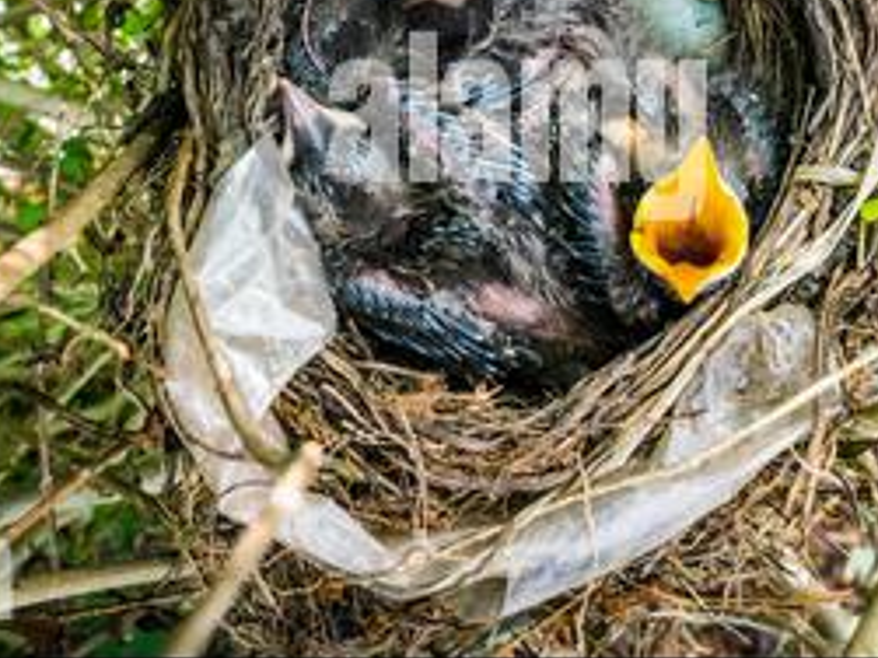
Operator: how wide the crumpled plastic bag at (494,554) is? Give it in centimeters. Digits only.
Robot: 8.6
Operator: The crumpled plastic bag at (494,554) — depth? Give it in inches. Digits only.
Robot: 11.0
